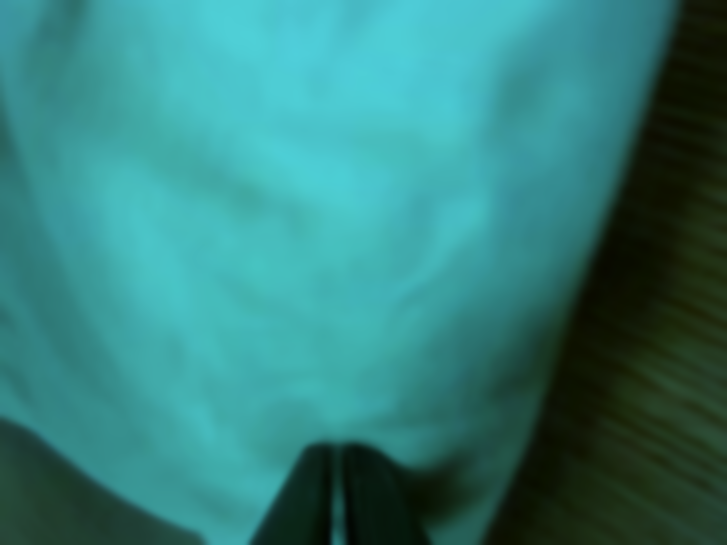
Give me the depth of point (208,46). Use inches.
4.7
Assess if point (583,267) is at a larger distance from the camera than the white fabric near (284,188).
no
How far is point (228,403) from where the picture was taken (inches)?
5.5
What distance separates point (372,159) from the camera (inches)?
4.2
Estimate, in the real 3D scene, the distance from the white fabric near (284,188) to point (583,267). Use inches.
2.3
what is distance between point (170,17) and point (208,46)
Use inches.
0.5
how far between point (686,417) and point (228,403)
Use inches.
3.8
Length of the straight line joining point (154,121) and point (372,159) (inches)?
2.3
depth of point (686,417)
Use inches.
3.6
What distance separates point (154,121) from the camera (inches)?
5.2
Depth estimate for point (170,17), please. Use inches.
4.9
